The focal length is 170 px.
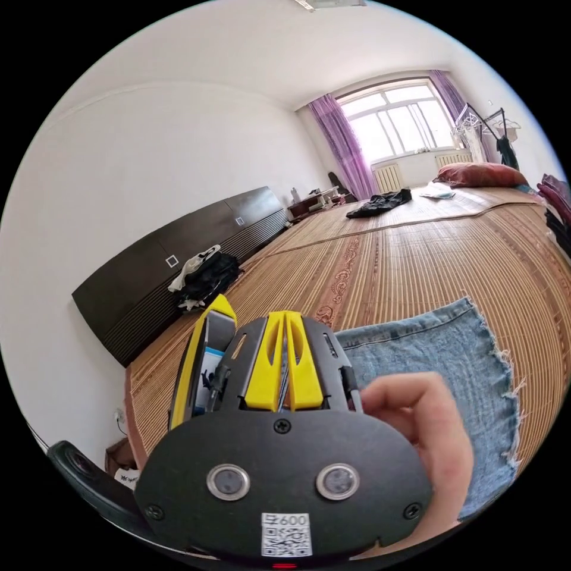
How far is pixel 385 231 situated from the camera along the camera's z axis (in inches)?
23.46

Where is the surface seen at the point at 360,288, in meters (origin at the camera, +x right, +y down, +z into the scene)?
(0.197, -0.007, 0.412)

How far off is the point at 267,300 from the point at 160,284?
3.113 feet

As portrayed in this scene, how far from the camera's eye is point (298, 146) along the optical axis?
271.5cm

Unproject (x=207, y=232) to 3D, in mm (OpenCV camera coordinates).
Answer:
(-687, -519, 1332)

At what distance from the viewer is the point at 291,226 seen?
2.045 meters

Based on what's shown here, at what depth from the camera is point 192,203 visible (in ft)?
4.065

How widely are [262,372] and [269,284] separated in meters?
0.642

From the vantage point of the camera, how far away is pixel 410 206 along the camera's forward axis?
2.405 ft

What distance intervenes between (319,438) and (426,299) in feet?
1.211

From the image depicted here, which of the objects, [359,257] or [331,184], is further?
[331,184]

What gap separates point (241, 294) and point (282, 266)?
0.237m

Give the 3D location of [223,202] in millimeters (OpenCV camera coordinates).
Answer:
(-620, -895, 1476)

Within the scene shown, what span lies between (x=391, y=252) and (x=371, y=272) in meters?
0.117

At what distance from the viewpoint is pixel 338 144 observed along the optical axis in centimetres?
286.3

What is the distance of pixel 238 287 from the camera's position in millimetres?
853

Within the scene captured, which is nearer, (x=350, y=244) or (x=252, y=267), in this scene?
(x=350, y=244)

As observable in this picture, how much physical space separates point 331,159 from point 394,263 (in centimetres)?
430.9

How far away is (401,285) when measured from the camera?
343mm

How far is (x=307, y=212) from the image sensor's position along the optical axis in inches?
86.20

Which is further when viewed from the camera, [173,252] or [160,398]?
[173,252]

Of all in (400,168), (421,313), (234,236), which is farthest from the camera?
(400,168)

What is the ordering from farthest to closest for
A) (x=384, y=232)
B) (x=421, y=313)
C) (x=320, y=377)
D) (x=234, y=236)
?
(x=234, y=236)
(x=384, y=232)
(x=421, y=313)
(x=320, y=377)
